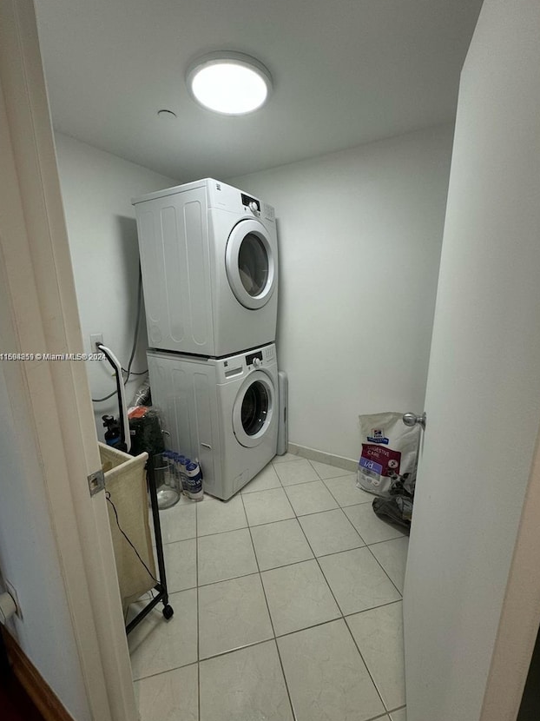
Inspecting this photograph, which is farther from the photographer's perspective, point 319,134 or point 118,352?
point 118,352

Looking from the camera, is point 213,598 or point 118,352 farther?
point 118,352

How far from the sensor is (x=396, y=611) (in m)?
1.19

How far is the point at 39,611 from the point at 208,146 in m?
2.06

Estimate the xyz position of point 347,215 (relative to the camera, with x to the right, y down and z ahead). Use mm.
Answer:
(482, -898, 1798)

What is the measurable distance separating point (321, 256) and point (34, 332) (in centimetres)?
172

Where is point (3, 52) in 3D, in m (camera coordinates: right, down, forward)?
(-0.41, -0.47, 0.45)

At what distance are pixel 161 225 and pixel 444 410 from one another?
1638 millimetres

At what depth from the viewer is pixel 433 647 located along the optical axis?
2.18 feet

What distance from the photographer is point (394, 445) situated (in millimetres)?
1792

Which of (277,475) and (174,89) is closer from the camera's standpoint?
(174,89)

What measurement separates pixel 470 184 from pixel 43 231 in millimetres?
889

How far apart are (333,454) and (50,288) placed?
2029 millimetres

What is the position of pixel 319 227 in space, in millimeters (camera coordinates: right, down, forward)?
(326, -872, 1894)

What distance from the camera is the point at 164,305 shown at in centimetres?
175

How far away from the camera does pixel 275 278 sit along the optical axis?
1965 mm

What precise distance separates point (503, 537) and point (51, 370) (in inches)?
30.7

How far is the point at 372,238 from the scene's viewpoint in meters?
1.76

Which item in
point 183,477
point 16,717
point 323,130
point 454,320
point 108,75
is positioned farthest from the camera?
point 183,477

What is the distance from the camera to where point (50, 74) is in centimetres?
107

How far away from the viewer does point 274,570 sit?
4.48ft

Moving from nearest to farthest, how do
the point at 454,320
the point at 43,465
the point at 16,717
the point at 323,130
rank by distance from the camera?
the point at 43,465 < the point at 454,320 < the point at 16,717 < the point at 323,130

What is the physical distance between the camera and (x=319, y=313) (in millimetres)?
2017
